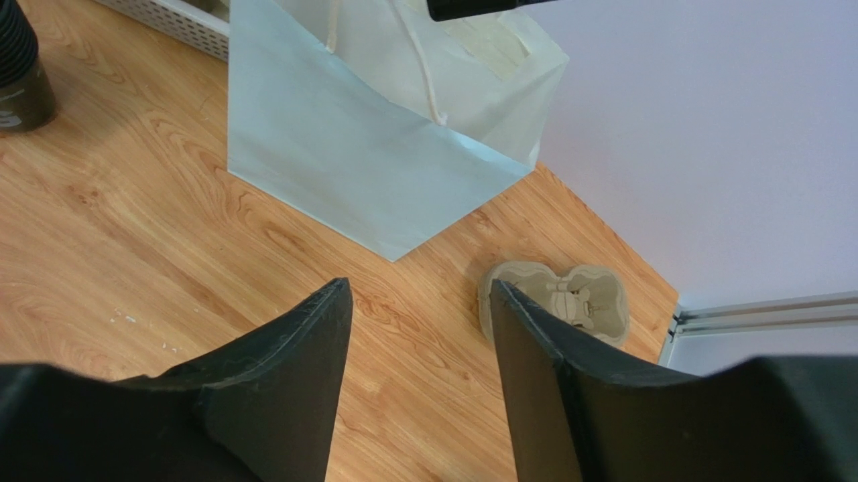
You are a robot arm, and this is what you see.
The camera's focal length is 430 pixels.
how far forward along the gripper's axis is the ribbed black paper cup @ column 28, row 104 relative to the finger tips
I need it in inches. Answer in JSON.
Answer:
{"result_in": 9.3}
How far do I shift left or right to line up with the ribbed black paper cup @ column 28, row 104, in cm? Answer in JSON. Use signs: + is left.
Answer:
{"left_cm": 33.4}
